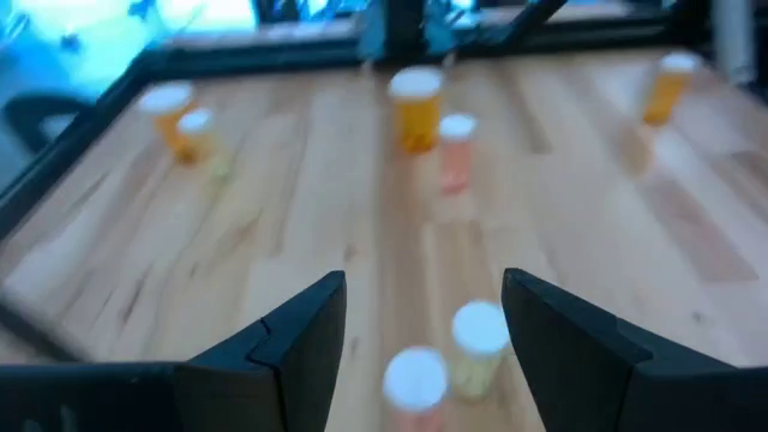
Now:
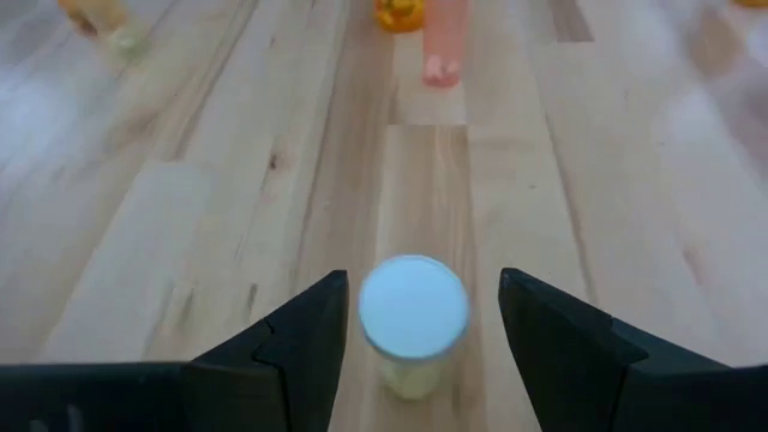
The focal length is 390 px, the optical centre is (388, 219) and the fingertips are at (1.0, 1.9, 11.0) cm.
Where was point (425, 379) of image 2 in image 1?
[482, 382]
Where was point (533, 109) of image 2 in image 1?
[521, 204]
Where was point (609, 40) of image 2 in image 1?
[564, 151]
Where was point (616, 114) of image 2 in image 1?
[576, 204]
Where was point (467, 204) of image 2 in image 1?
[488, 275]
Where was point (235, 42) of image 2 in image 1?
[300, 166]
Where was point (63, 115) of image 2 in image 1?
[183, 228]
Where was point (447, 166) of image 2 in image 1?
[469, 249]
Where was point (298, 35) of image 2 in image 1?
[346, 159]
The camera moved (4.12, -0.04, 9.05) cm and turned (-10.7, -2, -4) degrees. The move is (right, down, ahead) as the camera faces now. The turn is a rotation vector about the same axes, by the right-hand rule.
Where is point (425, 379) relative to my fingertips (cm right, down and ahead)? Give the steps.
Same point in image 1: (482, 382)
Lens distortion: small
Corrected for the turn = (482, 382) rotated by (10.7, 2, 4) degrees = (482, 309)
Disparity in y = 309 - 379 = -70 px
Pixels from centre = 309 - 219 = 90 px
Depth = (focal length · move down - pixels from centre · move ahead) / disparity = (390 · (-0.04) - 90 · 9.05) / (-70) = (-15.6 - 814.5) / (-70) = -830.1 / (-70) = 11.9 cm
Right of the camera = (x - centre x) · depth / focal length = (425 - 388) · 11.9 / 390 = 1.1 cm
Down from the camera = (y - centre y) · depth / focal length = (379 - 219) · 11.9 / 390 = 4.9 cm
From the fingertips = (right, down, depth) - fingertips = (1.1, 4.9, 11.9) - (1.0, 1.9, 11.0) = (0.1, 3.0, 0.9) cm
Between the fingers? no
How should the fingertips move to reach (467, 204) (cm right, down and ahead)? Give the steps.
Same point in image 1: (488, 275)
Lens distortion: small
Corrected for the turn = (488, 275) rotated by (10.7, 2, 4) degrees = (500, 209)
Disparity in x = 500 - 467 = 33 px
Pixels from centre = 500 - 388 = 112 px
Depth = (focal length · move right - pixels from centre · move ahead) / disparity = (390 · 4.12 - 112 · 9.05) / 33 = (1606.8 - 1013.6) / 33 = 593.2 / 33 = 18.0 cm
Right of the camera = (x - centre x) · depth / focal length = (467 - 388) · 18.0 / 390 = 3.6 cm
Down from the camera = (y - centre y) · depth / focal length = (204 - 219) · 18.0 / 390 = -0.7 cm
From the fingertips = (right, down, depth) - fingertips = (3.6, -0.7, 18.0) - (1.0, 1.9, 11.0) = (2.6, -2.6, 7.0) cm
Between the fingers? no
